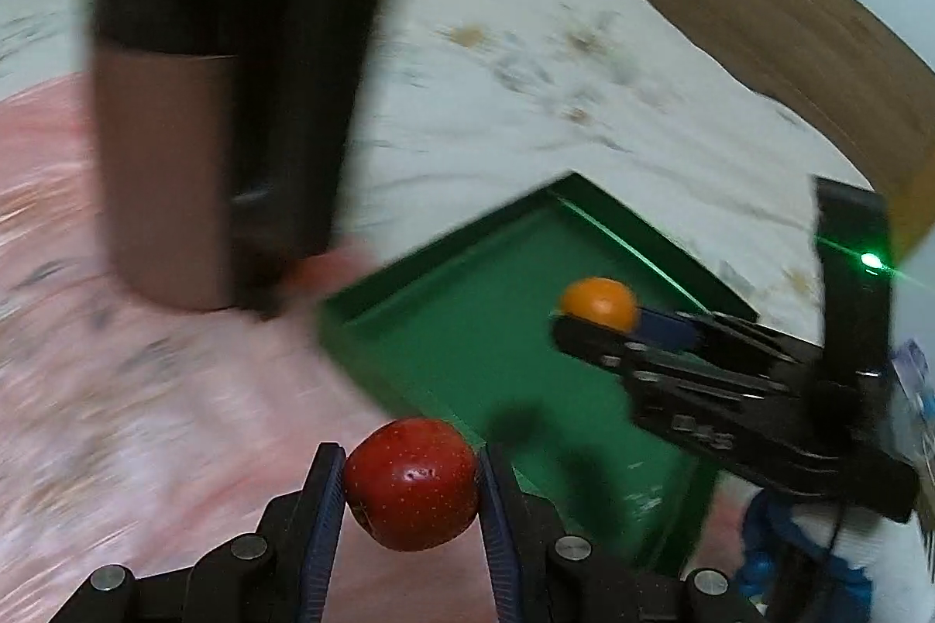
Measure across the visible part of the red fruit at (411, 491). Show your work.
Real size ≈ 3.3 cm
Edges: (410, 417), (413, 552)
Size in the image = sqrt((413 - 410)^2 + (552 - 417)^2) = 135 px
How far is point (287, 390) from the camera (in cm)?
23.4
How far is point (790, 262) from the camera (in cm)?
44.9
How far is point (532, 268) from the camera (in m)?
0.34
